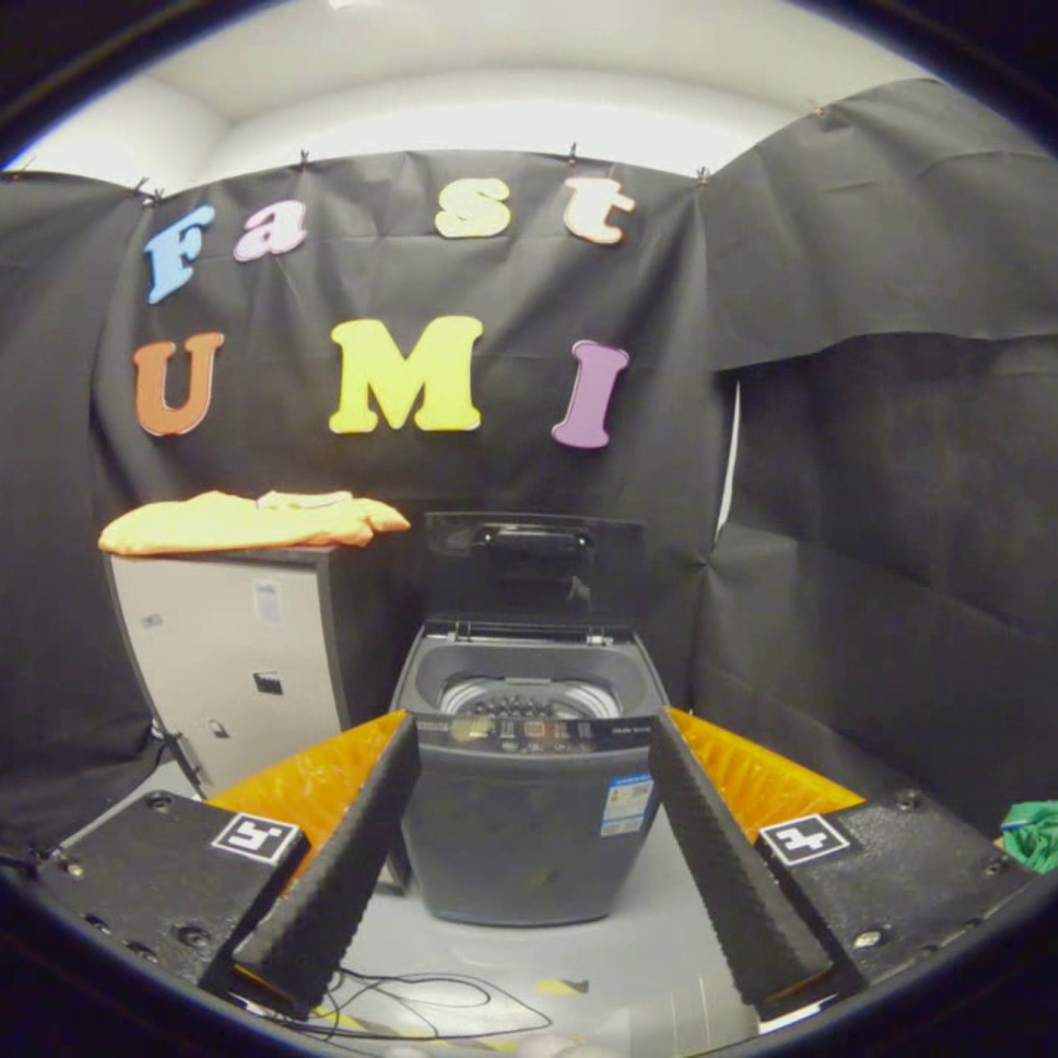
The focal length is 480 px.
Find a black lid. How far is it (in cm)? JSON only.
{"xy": [547, 570], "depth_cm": 81.4}
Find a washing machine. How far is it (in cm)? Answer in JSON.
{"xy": [534, 700], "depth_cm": 77.4}
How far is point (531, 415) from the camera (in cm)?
110.8
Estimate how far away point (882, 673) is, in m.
0.64
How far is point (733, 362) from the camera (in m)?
0.93
